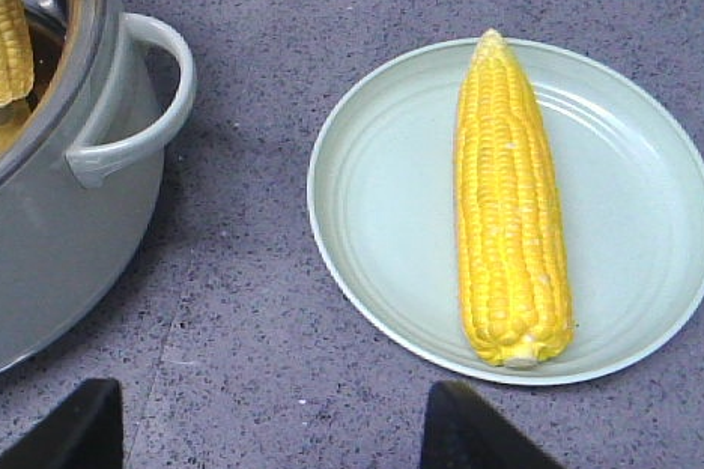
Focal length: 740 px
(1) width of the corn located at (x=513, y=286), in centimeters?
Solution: ~4.5 centimeters
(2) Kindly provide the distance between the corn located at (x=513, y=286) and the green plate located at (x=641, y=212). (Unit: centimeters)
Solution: ~10.4 centimeters
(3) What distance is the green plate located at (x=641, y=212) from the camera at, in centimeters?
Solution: ~37.9 centimeters
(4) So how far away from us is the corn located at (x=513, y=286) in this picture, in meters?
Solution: ~0.322 meters
